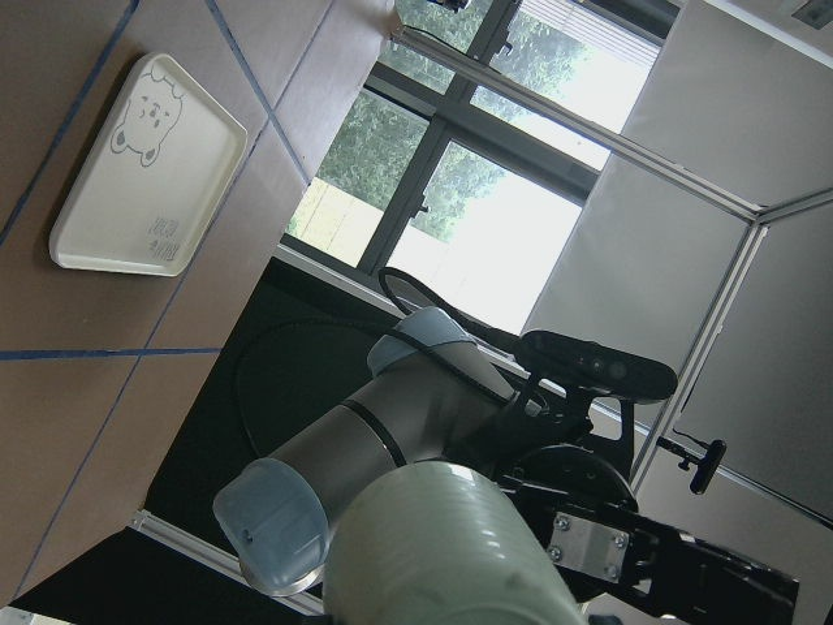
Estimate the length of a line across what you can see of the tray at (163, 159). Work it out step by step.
Actual size ~ 22.3 cm
Edge pixels: (108, 270), (200, 86)
Apparent size = sqrt((200 - 108)**2 + (270 - 86)**2) = 206 px
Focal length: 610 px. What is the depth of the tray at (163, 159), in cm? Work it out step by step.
Distance = focal length * actual size / apparent size = 610 * 22.3 / 206 = 66.0 cm
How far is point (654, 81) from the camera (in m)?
2.570
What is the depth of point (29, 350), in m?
0.599
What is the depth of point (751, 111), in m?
2.556
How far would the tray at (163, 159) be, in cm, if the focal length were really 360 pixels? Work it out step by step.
Distance = focal length * actual size / apparent size = 360 * 22.3 / 206 = 39.0 cm
